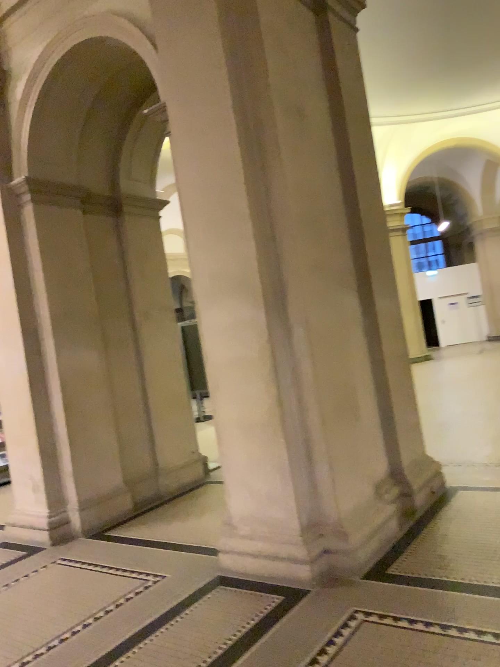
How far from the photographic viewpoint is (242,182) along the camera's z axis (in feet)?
11.2

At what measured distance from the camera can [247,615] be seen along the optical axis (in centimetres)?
304

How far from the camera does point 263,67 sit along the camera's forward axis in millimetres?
3475

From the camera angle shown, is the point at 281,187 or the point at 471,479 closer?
the point at 281,187

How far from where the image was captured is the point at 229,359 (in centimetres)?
357

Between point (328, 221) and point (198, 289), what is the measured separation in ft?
3.36

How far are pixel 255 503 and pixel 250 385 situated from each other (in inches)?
29.8

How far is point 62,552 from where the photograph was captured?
4.47 metres

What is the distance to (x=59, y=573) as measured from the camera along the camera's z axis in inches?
159

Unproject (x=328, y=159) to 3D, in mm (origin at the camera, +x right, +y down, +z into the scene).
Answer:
(584, -1231, 4078)

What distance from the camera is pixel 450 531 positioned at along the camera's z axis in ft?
12.1

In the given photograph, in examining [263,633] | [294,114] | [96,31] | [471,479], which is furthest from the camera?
[471,479]

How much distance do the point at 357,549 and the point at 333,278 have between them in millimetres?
1732

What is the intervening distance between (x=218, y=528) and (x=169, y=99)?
3.22 meters

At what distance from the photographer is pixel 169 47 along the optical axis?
3.67 meters

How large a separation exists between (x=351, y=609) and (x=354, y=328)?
1.89 metres

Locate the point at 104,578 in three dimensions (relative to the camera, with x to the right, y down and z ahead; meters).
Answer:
(-1.00, 1.74, 3.83)

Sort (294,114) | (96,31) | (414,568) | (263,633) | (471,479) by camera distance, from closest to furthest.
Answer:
(263,633) → (414,568) → (294,114) → (96,31) → (471,479)

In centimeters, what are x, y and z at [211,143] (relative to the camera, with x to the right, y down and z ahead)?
(-24, -117, 354)

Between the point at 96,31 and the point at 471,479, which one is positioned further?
the point at 471,479

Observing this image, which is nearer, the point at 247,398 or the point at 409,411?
the point at 247,398

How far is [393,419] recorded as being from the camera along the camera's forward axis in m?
4.35

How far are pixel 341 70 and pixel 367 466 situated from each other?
308cm
